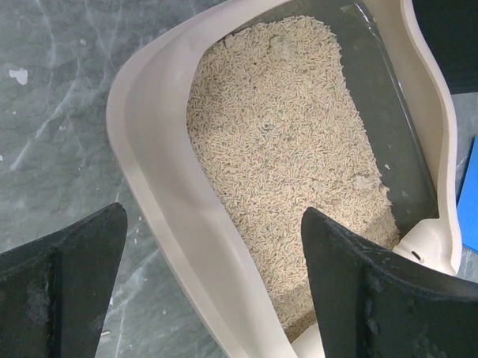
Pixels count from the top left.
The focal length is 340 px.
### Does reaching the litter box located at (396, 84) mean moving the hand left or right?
right

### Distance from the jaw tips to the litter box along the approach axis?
19.9 centimeters

